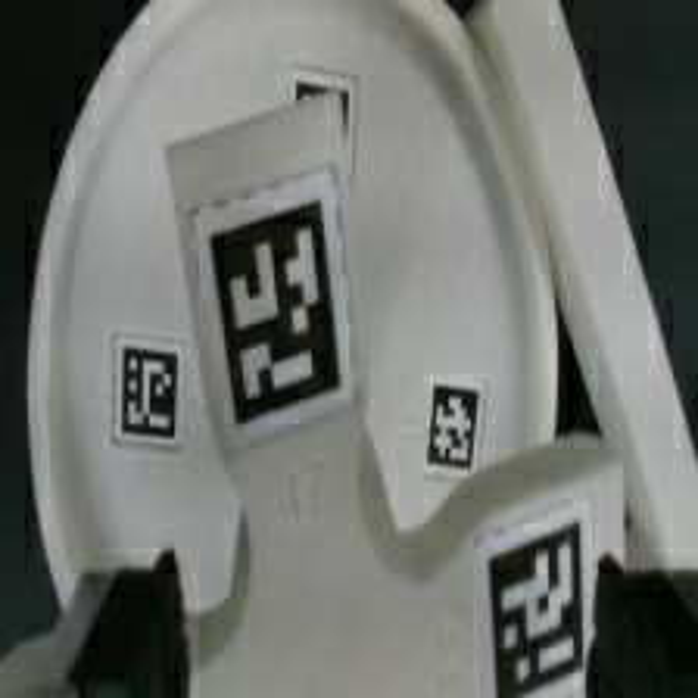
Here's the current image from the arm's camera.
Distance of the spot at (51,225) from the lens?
17.4 cm

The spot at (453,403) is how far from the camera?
21.0 cm

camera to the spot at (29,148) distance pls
18.2 cm

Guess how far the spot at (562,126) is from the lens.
17.3 cm

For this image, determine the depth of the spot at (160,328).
19.4 cm

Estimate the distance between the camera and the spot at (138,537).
20.3 cm

